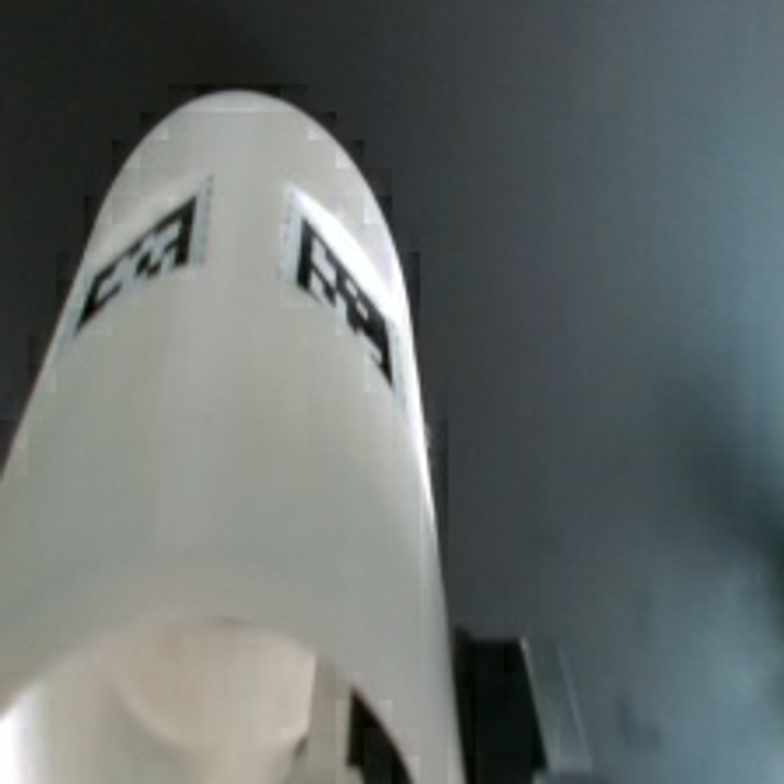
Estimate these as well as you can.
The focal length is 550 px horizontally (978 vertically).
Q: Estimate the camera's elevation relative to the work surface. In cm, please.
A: 16.5 cm
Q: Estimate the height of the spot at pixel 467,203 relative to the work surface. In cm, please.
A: 0.0 cm
